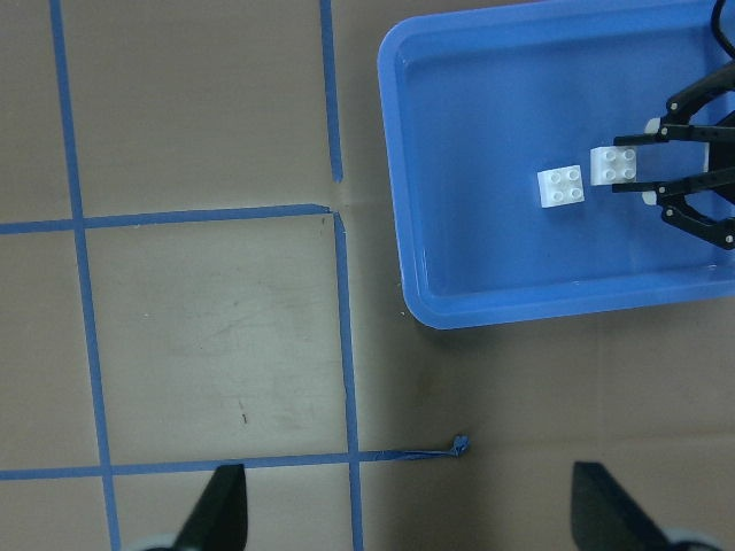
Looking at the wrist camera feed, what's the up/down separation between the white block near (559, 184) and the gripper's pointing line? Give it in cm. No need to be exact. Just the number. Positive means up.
+11

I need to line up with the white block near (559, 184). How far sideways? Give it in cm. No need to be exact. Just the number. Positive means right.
+15

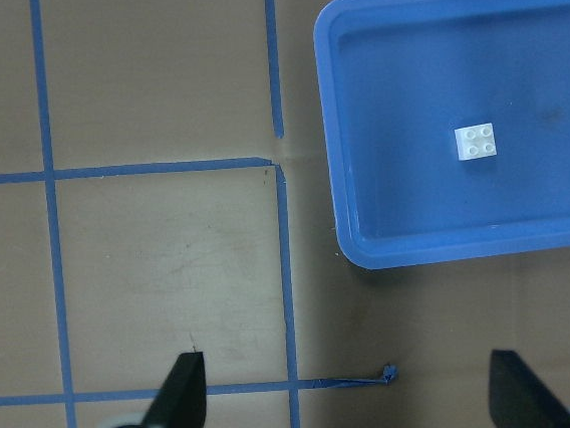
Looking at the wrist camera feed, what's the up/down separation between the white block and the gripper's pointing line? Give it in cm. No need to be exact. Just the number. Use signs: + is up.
+7

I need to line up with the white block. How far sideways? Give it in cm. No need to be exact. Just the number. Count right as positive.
+15

